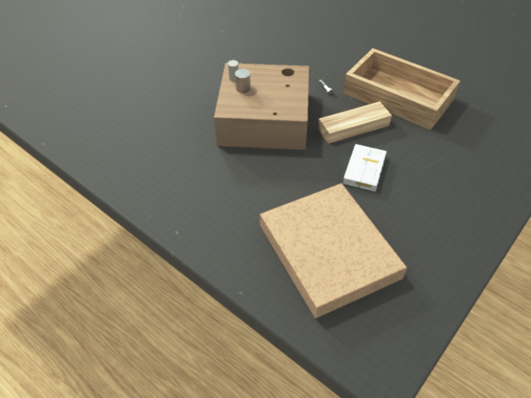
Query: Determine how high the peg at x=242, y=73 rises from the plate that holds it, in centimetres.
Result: 2.6 cm.
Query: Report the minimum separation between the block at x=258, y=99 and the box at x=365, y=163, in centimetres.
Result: 6.6 cm.
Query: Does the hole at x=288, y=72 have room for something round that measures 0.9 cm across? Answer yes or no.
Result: Yes.
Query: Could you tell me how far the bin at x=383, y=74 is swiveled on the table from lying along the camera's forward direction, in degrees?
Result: 53°.
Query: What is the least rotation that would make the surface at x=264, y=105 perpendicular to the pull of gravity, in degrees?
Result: 0°.
